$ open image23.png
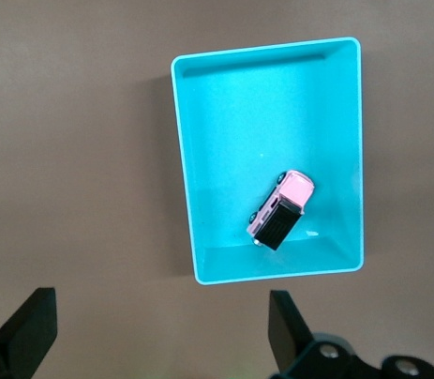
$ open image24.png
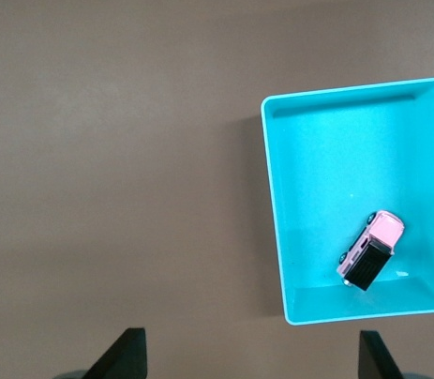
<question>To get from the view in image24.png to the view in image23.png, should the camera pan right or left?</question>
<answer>Right.</answer>
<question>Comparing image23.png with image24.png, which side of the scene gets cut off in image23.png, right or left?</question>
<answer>Left.</answer>
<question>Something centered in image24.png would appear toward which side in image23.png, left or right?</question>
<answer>Left.</answer>
